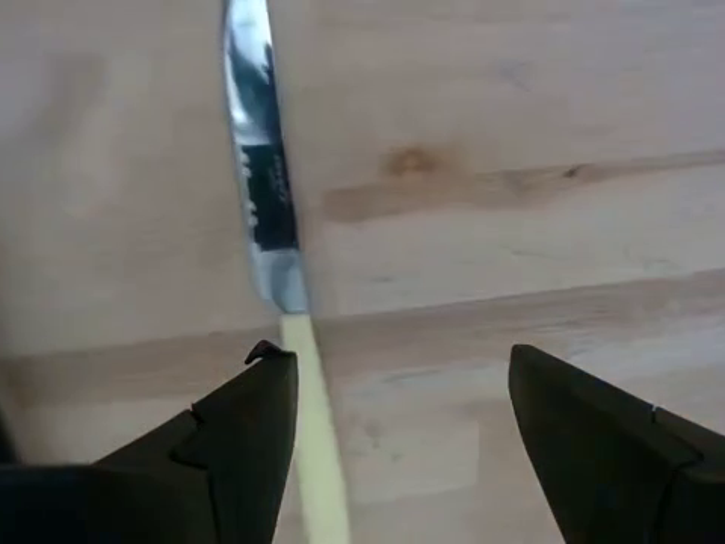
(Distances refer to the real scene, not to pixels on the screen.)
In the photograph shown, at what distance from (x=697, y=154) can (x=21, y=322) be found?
25.1 centimetres

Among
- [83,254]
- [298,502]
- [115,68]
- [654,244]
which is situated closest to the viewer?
[115,68]

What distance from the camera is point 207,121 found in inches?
6.10

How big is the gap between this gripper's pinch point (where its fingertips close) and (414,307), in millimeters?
81

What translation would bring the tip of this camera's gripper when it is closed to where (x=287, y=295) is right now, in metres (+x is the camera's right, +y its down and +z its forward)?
(-0.037, -0.012, 0.072)

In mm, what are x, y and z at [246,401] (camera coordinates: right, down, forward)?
(-18, 20, 77)

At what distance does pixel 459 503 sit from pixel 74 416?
17.5cm

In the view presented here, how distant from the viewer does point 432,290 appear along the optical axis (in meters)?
0.187

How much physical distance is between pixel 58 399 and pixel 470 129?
185 mm

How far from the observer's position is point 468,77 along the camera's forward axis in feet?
0.519

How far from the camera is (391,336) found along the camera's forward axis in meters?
0.193

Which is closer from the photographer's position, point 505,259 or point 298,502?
point 505,259

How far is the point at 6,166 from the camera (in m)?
0.153

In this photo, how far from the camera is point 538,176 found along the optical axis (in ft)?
0.569

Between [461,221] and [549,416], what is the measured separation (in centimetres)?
10.0

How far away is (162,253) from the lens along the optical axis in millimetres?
170

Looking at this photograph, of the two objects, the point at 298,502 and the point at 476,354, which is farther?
the point at 298,502

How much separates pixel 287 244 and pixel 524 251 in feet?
0.289

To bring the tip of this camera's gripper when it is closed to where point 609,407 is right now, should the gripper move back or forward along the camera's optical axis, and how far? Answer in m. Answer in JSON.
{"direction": "back", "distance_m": 0.035}

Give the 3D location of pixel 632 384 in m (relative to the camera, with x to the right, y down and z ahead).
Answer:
(0.119, 0.050, 0.215)

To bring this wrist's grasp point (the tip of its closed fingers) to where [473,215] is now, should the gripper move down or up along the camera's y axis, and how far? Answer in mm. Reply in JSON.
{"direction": "up", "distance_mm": 41}

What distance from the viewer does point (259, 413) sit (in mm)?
76

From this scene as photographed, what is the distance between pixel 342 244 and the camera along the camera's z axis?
176 mm

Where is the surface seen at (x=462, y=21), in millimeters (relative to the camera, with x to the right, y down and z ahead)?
(31, -77, 151)

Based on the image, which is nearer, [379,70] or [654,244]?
[379,70]

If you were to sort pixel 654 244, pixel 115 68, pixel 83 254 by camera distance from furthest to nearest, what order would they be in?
pixel 654 244 → pixel 83 254 → pixel 115 68

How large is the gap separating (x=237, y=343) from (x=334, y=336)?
0.037 metres
